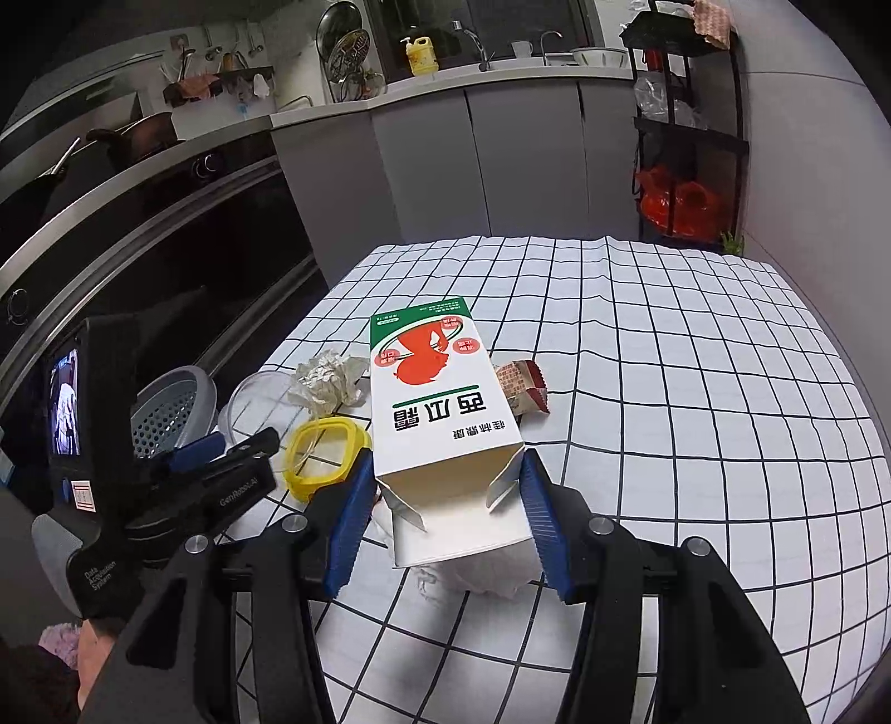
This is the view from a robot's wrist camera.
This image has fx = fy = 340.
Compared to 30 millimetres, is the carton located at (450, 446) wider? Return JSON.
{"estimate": true}

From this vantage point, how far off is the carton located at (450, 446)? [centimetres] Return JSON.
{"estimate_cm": 10.6}

